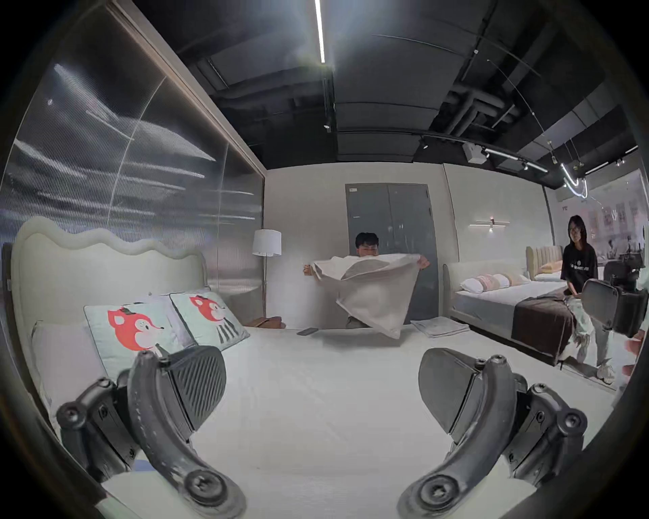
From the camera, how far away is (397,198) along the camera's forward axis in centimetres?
292.1

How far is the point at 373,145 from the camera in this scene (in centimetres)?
257.5

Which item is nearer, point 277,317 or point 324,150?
point 277,317

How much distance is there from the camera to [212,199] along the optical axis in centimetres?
169.3

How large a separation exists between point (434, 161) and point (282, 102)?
289.2 cm

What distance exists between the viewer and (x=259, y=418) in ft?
1.327

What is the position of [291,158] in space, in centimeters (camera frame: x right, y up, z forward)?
(-60.9, 180.8, 311.8)

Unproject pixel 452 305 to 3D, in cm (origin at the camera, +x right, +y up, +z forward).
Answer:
(196.6, -71.1, 250.2)

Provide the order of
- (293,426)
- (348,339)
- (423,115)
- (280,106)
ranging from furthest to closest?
(280,106)
(423,115)
(348,339)
(293,426)

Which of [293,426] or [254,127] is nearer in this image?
[293,426]

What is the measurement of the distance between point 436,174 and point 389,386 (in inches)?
139.60

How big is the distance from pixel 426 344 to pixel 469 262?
2536 millimetres

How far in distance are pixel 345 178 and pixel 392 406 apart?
3.132 m

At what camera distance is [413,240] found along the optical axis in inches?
112.53

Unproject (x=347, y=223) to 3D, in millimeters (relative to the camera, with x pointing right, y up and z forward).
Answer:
(345, 553, 2951)

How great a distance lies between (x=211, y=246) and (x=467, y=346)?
213.0cm

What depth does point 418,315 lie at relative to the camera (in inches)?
109.49

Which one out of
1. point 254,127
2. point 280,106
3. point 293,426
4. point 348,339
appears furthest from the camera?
point 254,127

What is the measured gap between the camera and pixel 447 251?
2796mm

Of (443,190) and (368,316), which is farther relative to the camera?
(443,190)

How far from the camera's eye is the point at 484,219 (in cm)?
273.8

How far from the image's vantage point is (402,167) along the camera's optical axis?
2.945 m

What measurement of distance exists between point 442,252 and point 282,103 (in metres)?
3.657
